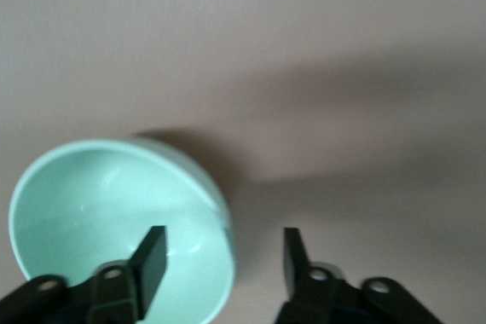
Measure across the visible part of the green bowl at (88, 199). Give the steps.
Real size ~ 13.3 cm
Edge pixels: (20, 179), (234, 269)
Apparent size = sqrt((234 - 20)**2 + (269 - 179)**2) = 232 px
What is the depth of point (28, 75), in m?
0.222
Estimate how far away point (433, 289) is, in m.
0.226
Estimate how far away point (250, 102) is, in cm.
20.7
